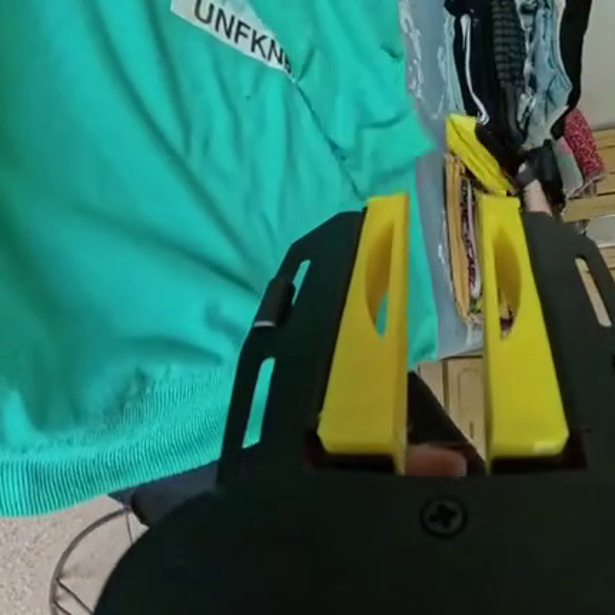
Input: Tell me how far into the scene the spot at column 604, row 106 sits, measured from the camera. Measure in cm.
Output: Around 150.8 centimeters.
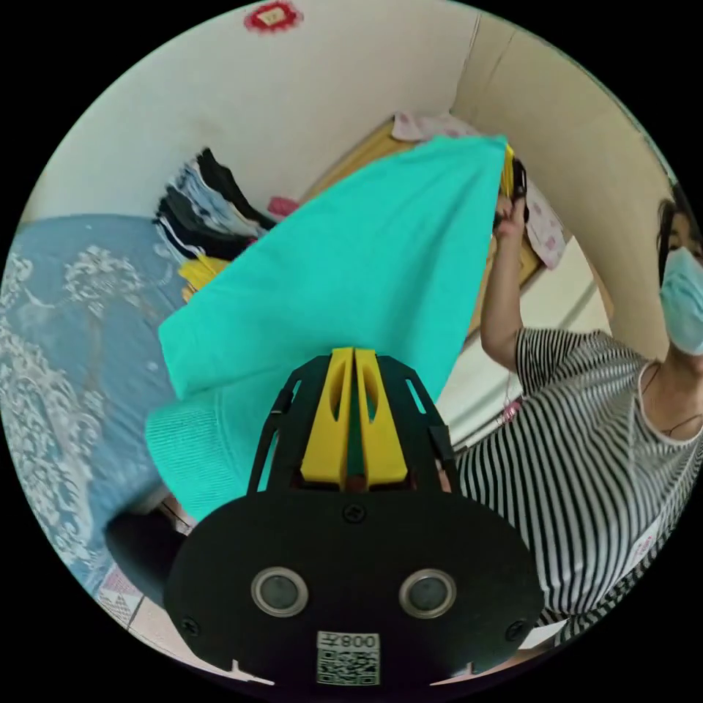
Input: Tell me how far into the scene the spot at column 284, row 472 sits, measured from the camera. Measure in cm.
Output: Around 6.1 centimeters.
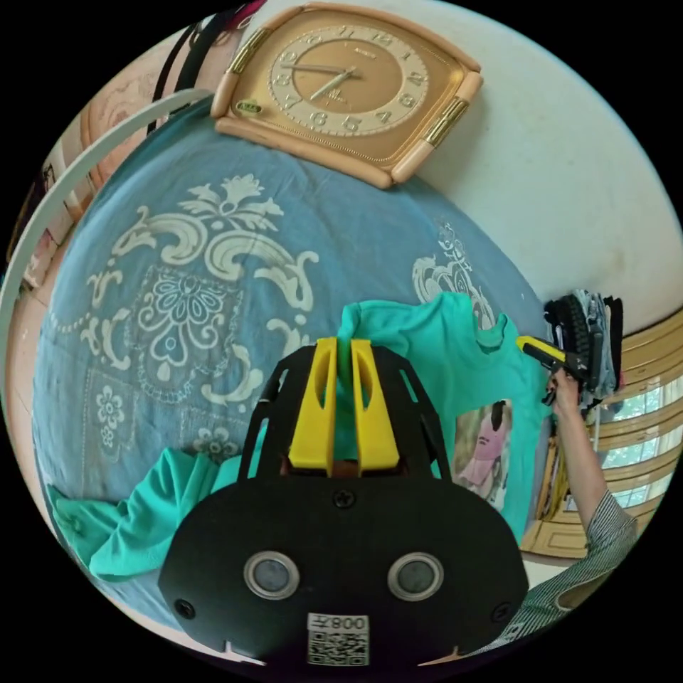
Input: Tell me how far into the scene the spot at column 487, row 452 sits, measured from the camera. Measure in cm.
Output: Around 29.9 centimeters.
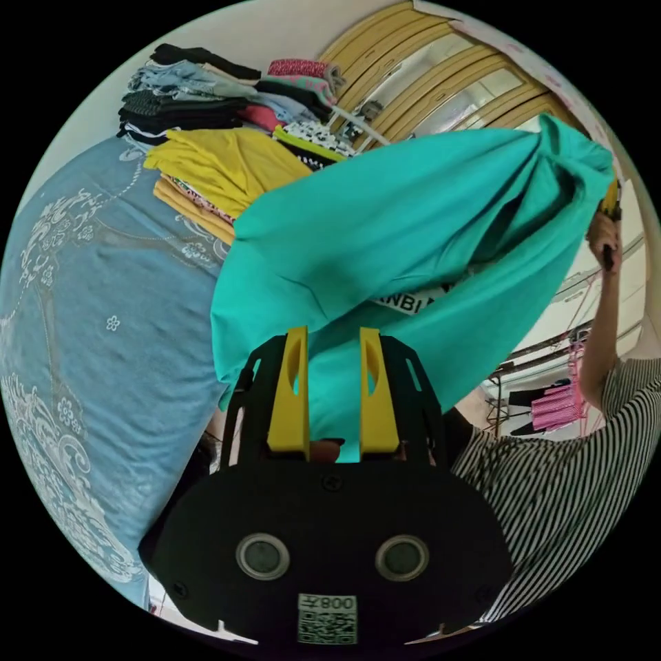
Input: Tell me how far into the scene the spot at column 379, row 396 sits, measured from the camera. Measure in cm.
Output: Around 7.9 centimeters.
